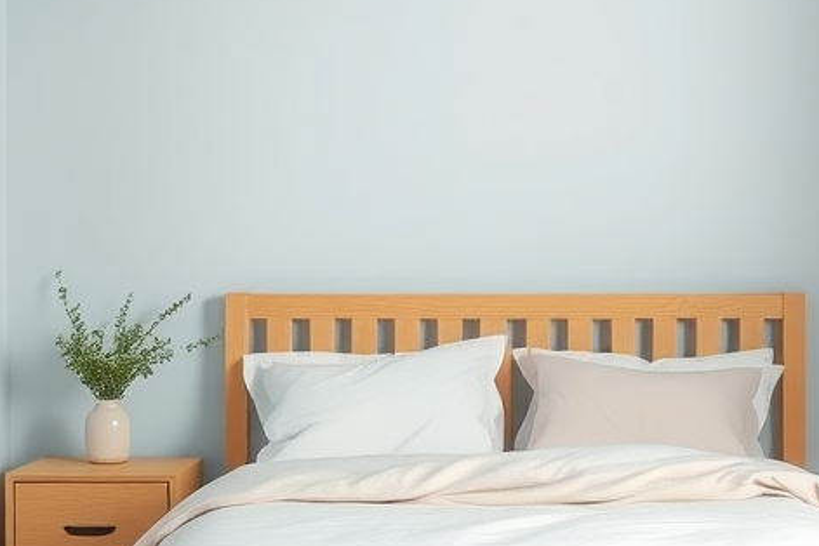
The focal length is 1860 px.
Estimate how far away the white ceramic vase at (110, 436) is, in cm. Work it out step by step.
Edge pixels: (107, 400), (107, 464)
Real size ≈ 16.1 cm
Size in the image = 464 - 400 = 64 px
Distance = focal length × real size / size in the image = 1860 × 16.1 / 64 = 467.9 cm
